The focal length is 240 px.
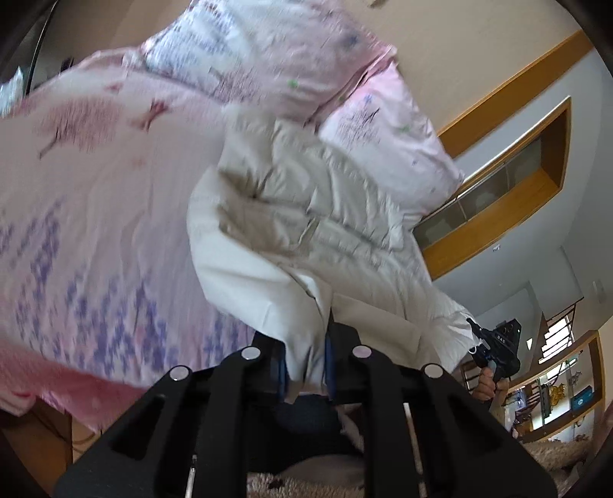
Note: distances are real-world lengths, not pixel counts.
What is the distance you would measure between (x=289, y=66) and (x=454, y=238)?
196.2 centimetres

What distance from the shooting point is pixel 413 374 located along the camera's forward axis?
71 millimetres

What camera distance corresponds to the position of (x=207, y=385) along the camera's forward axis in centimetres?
6.6

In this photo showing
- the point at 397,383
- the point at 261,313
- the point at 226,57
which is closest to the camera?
the point at 397,383

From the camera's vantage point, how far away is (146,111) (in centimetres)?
24.6

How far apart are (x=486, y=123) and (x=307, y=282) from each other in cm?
106.8

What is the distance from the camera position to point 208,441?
0.040 metres

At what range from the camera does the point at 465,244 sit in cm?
170.7

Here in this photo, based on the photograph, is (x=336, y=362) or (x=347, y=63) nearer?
(x=336, y=362)

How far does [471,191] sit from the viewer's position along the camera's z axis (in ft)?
4.831

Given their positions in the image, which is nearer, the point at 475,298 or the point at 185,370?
the point at 185,370

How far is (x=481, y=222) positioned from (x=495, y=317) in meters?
2.976

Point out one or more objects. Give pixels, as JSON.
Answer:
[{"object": "bed", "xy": [96, 230]}]

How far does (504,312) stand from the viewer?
3.128m

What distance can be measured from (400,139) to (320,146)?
1.158 ft

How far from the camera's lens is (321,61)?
1.325 feet

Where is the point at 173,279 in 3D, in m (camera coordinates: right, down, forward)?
(-0.117, 0.025, 0.184)

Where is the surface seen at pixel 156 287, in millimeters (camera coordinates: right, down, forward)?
(-125, 30, 168)
